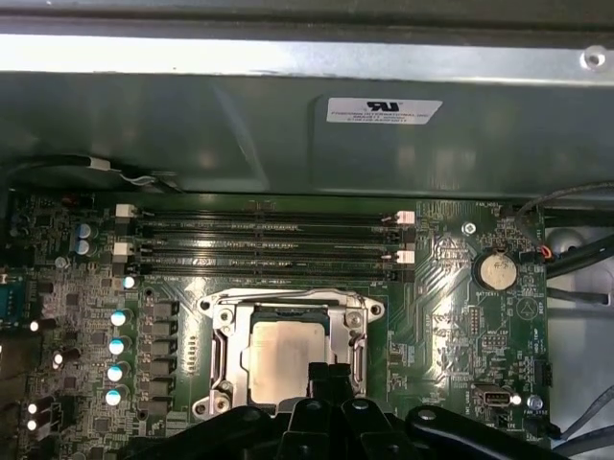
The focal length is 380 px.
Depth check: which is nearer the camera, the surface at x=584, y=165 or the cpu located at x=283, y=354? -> the surface at x=584, y=165
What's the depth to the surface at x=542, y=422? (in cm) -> 20.1 cm
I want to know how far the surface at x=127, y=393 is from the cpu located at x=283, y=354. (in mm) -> 88 mm
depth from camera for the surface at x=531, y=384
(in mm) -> 207 mm
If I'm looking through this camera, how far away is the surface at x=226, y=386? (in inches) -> 8.0 in
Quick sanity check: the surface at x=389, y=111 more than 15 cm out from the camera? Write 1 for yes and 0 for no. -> 0
